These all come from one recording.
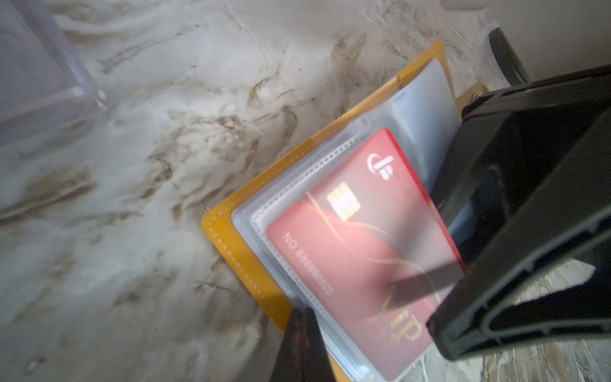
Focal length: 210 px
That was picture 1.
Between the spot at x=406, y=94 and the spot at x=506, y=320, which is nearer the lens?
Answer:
The spot at x=506, y=320.
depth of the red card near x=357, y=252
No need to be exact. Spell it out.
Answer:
Three inches.
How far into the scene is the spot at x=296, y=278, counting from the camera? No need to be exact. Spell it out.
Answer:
Three inches.
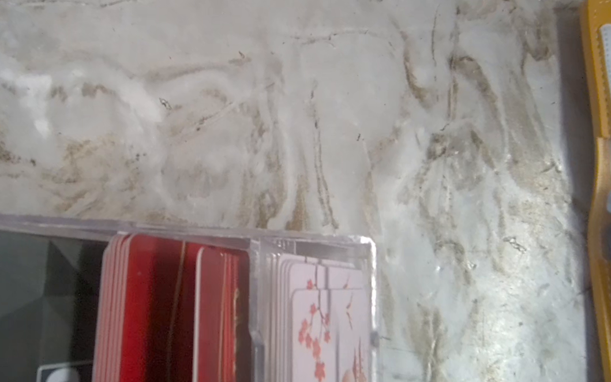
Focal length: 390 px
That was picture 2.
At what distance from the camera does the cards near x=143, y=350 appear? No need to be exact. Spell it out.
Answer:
Three inches.
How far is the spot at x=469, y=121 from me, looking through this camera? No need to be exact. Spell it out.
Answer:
Seven inches.
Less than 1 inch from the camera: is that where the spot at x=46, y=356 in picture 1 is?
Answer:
No.
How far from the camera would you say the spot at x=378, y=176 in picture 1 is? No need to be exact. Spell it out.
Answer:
Three inches.
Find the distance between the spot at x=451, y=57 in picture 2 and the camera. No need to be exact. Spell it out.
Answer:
Seven inches.
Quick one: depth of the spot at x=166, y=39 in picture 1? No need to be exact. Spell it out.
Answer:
Four inches.
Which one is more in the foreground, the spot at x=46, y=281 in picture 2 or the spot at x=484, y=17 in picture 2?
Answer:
The spot at x=46, y=281 in picture 2.
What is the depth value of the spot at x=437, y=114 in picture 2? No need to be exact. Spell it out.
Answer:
Seven inches.
